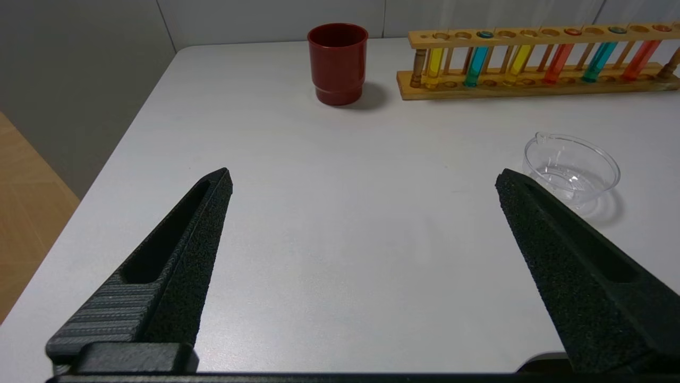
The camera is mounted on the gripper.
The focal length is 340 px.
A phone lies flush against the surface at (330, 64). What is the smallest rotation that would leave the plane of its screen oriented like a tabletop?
88 deg
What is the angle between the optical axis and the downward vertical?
41 deg
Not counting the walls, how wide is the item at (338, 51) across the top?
7.3 centimeters
